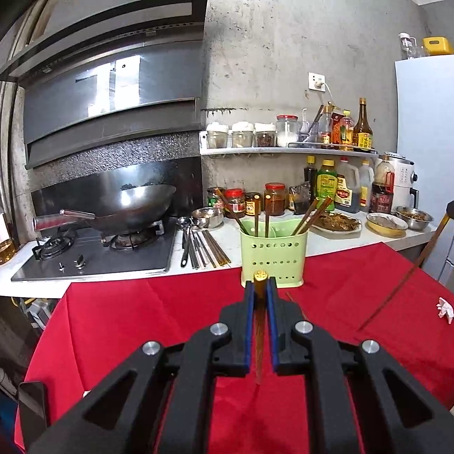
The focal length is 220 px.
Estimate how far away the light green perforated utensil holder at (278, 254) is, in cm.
46.1
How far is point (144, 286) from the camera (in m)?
0.46
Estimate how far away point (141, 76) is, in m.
0.56
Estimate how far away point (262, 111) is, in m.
0.80
